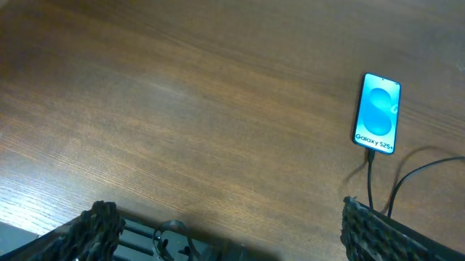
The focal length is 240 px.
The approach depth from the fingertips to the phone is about 31.7 centimeters.
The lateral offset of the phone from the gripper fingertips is 26.1 centimeters right.
